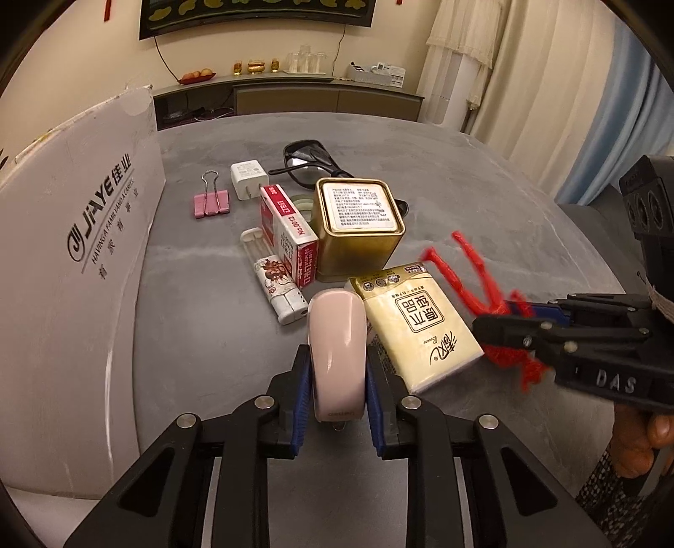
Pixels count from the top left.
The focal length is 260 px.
What's the distance to the white charger plug @ x=249, y=179 from the camera position? (in meters) No need to be exact. Around 0.21 m
What's the distance to the smooth pink rounded plastic stapler @ x=337, y=354 from the camera position? (in meters) No need to be exact. Around 0.10 m
What's the distance to the pink binder clip @ x=210, y=202 from the camera position? (in meters) No need to be exact. Around 0.20 m
What's the distance to the yellow tissue pack @ x=421, y=325 from the camera position? (in meters) No need to be exact. Around 0.13 m
What's the distance to the square gold tin @ x=357, y=227 from the camera position? (in meters) No need to be exact. Around 0.14 m
